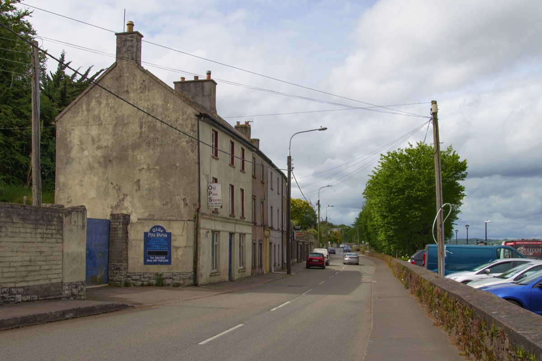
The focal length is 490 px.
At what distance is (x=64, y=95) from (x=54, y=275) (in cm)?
2948

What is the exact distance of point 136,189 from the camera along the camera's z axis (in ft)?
75.0

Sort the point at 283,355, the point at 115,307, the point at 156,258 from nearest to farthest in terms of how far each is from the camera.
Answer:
the point at 283,355, the point at 115,307, the point at 156,258

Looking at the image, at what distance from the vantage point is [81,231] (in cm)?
1534

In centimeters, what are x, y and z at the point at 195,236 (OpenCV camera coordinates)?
(-344, 257, 2234)

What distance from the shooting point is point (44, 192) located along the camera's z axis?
3588 cm

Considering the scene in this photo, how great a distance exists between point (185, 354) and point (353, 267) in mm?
40737

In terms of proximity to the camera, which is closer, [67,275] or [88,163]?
[67,275]

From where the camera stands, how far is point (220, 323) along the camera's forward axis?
11211 millimetres

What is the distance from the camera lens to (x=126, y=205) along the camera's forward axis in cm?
2277

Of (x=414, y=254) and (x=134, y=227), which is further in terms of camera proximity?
(x=414, y=254)

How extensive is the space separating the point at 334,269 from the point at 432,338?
3497cm

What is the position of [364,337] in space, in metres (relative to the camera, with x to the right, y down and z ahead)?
(1.86, 3.13, 9.76)

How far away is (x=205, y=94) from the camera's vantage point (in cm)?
2725

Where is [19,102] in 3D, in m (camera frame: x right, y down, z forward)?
(-17.21, -5.32, 33.41)

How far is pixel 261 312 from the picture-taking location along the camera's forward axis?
13.6 meters

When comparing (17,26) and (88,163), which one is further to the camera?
(17,26)

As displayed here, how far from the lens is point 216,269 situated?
2522 centimetres

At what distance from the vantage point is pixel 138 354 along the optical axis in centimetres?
774

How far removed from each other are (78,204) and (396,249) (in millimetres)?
31725

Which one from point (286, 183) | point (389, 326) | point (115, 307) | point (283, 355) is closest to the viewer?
point (283, 355)

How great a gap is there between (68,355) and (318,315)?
282 inches

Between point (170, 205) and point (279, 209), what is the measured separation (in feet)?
72.2
